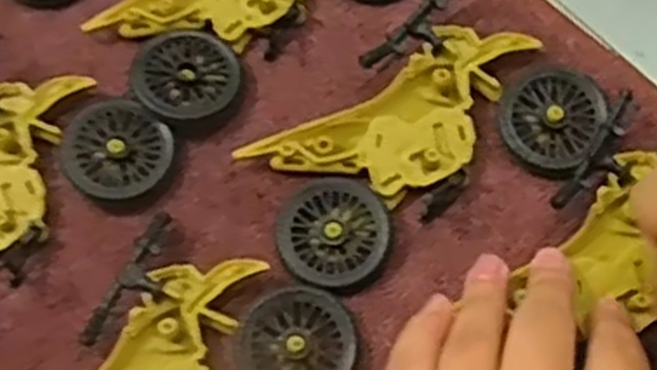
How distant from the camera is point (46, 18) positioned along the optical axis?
357 mm

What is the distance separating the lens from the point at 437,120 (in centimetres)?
32.9

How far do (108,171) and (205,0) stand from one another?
0.236 ft

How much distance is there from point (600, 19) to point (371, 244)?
125 mm

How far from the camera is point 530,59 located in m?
0.337

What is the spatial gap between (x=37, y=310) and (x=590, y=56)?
206mm

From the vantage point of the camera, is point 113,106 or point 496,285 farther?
point 113,106

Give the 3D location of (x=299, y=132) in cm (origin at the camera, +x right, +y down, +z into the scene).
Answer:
(-1.0, -1.7, 32.6)

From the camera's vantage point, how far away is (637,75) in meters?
0.340

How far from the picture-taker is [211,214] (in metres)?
0.327

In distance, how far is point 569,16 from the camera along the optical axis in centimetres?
35.3

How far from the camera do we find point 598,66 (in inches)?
13.41

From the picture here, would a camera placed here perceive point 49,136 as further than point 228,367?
Yes

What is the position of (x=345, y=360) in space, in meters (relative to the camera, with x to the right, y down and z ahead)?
(0.005, 0.054, 0.298)

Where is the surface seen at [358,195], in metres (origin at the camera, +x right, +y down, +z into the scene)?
(0.010, 0.003, 0.319)

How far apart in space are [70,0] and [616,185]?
0.205 m

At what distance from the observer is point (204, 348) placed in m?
0.303

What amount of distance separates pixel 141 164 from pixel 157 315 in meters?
0.054

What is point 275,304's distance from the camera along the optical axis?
0.305 meters

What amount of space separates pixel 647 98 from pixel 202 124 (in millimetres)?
154

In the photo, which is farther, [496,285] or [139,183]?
[139,183]
